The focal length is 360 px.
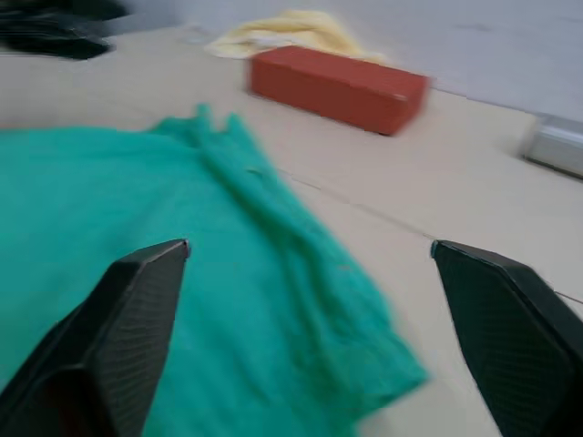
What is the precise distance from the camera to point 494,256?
0.262ft

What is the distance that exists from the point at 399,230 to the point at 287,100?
0.970 ft

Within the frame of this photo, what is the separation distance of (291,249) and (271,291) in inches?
1.29

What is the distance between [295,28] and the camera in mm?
688

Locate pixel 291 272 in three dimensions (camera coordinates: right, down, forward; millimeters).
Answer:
(1, 33, 210)

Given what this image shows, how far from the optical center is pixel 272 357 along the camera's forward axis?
170mm

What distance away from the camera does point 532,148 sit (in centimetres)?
41.4

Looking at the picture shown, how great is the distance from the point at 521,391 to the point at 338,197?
0.257 meters

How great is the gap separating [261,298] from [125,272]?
5.25 inches

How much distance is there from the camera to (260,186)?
0.936 feet

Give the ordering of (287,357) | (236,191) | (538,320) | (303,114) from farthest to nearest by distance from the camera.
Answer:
(303,114) > (236,191) > (287,357) > (538,320)

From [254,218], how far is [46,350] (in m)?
0.202

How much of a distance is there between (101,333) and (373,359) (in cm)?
13.3

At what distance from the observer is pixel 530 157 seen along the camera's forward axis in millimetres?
403

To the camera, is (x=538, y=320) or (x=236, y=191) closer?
(x=538, y=320)

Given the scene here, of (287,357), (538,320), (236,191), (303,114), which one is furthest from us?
(303,114)

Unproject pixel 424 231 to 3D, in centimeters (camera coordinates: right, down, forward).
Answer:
(10.5, 1.3, 28.2)

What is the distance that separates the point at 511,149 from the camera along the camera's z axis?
0.417 m

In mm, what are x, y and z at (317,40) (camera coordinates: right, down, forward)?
(50, -326, 665)

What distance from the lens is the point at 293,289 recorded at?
7.92 inches

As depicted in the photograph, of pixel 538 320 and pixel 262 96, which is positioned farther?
pixel 262 96

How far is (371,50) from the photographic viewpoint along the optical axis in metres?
0.659

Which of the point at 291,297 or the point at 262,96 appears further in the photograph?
the point at 262,96
